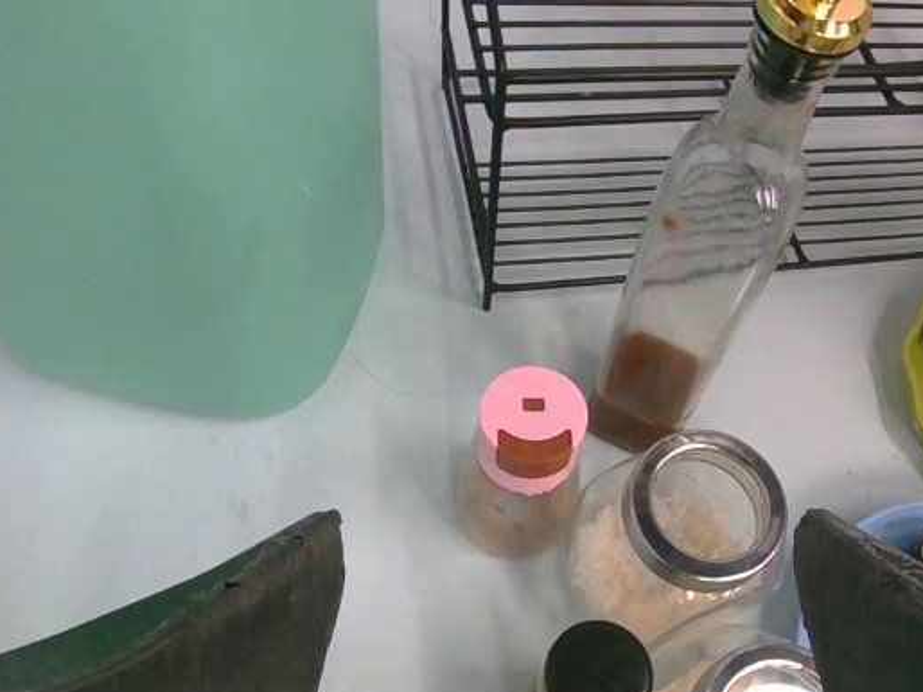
1. Sideways, where's the pink-capped shaker compared to the fingertips? Give it in inches. Leave out the unit. Positive means left.
+0.7
2. Sideways, where's the black-capped vial compared to the fingertips? Give it in inches. Leave out the unit. Use signs: + is left.
-0.3
3. Compute the distance along the gripper's forward axis from the finger tips to the black-capped vial. Give it in inches. Leave out the unit.
1.2
4. The pink-capped shaker is how far from the camera? Give it in inches. Leave out the unit.
12.6
